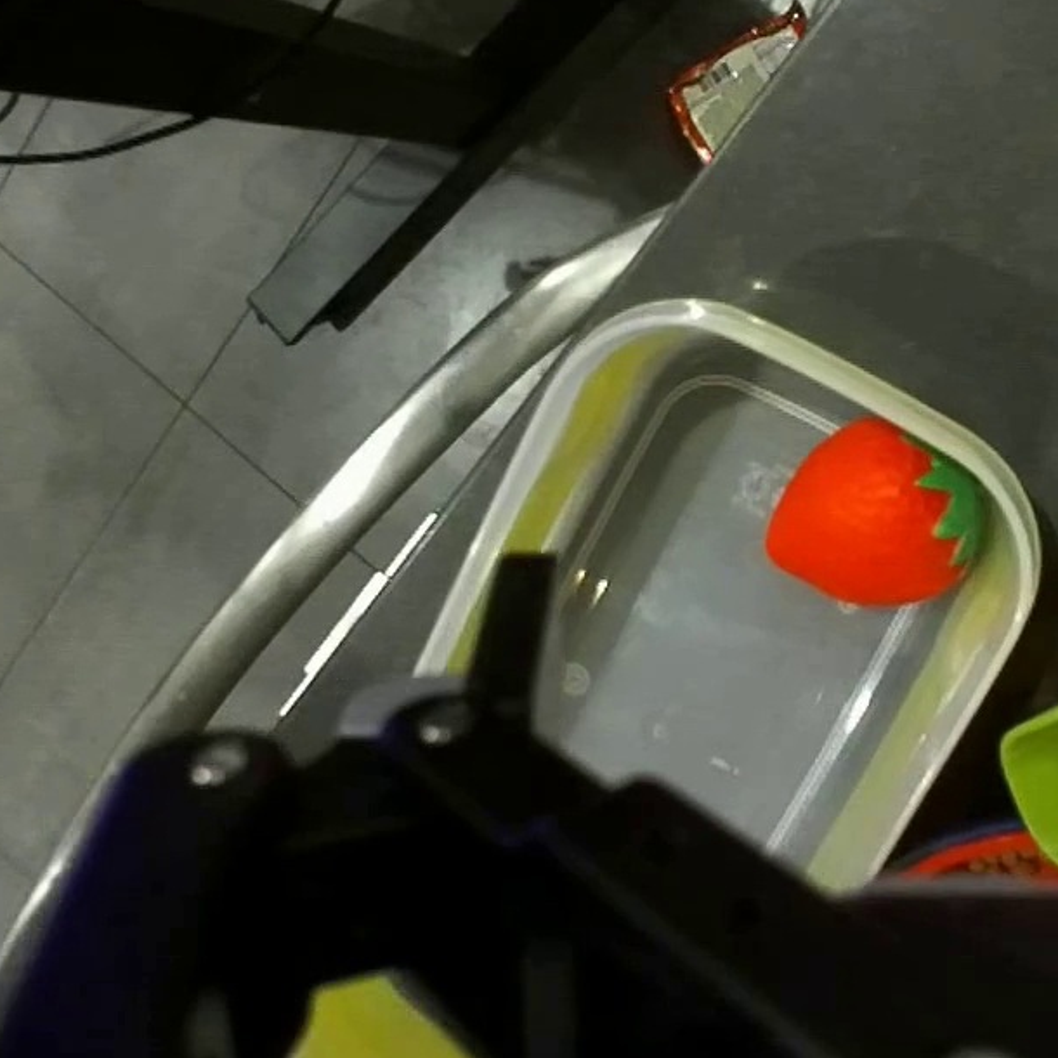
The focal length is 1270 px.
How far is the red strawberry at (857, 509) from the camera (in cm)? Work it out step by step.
Physical span ≈ 4.4 cm
Edge pixels: (796, 473), (964, 572)
Span in pixels = √((964 - 796)² + (572 - 473)²) = 195 px
Distance = focal length · physical span / span in pixels = 1270 · 4.4 / 195 = 28.7 cm
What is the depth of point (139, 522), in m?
1.394
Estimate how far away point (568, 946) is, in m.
0.092
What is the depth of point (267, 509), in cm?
135.5
